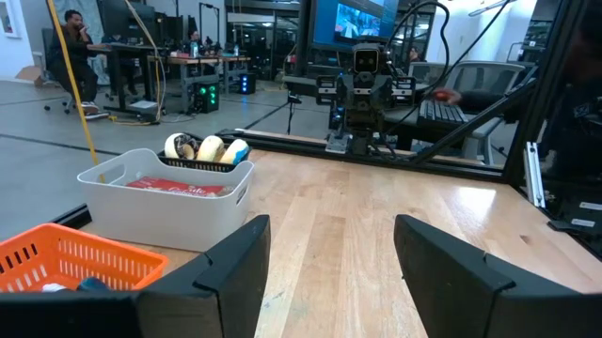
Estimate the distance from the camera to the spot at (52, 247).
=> 31.0 cm.
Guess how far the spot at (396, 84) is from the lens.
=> 56.2 cm.
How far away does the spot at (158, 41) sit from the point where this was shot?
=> 405.1 cm.
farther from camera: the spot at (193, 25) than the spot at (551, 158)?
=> Yep.
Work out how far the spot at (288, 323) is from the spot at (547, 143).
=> 75.1 cm.
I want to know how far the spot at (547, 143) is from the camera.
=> 70.7 cm.
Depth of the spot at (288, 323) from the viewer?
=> 29.3 cm.
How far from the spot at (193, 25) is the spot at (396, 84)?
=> 462.3 cm.
